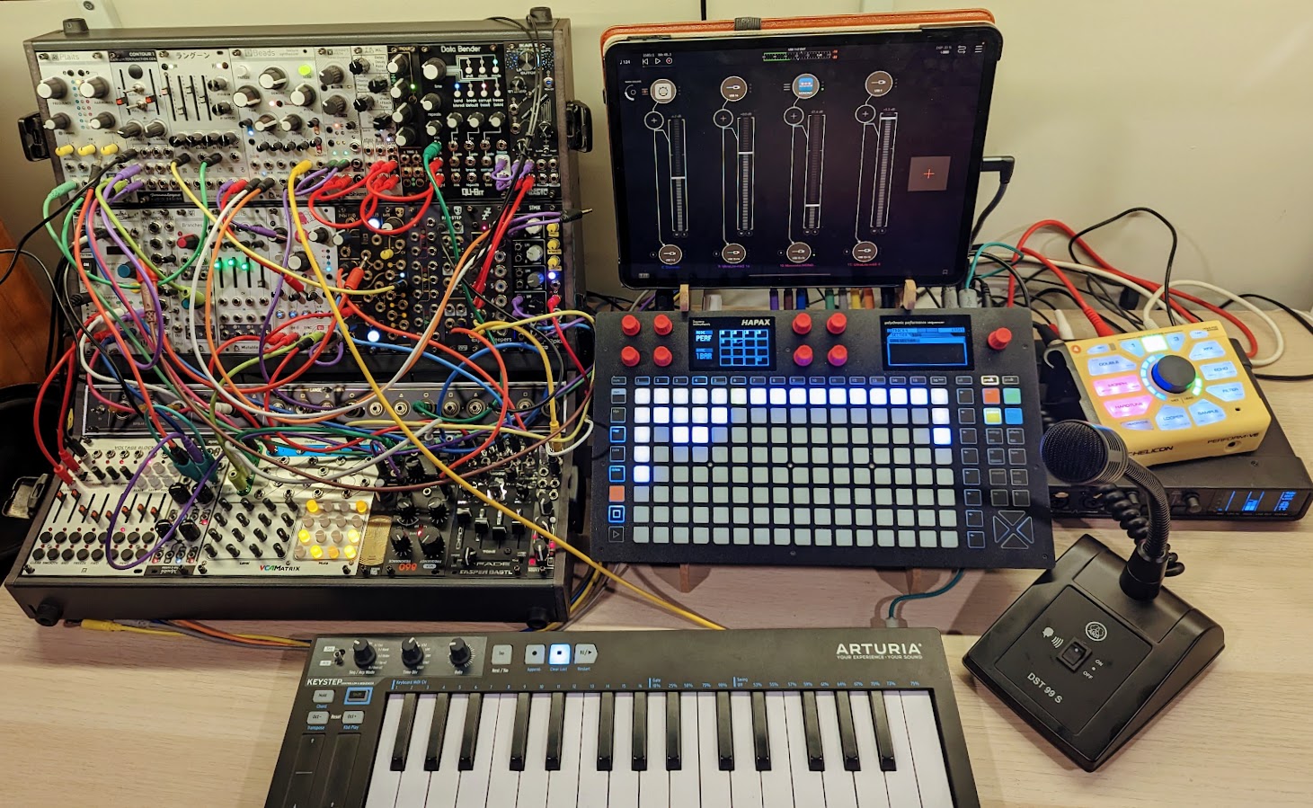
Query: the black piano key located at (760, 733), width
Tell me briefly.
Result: The black piano key located at (760, 733): about 0.9 cm.
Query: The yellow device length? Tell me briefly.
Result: I'd say 17.8 cm.
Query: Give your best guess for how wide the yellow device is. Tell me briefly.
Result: My estimate is 12.5 cm.
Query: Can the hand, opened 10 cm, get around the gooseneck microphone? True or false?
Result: true
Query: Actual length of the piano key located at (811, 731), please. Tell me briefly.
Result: It's about 5.5 cm long.
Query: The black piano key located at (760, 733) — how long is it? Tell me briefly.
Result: Looks like 5.4 cm.
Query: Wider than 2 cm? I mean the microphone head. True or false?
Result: true
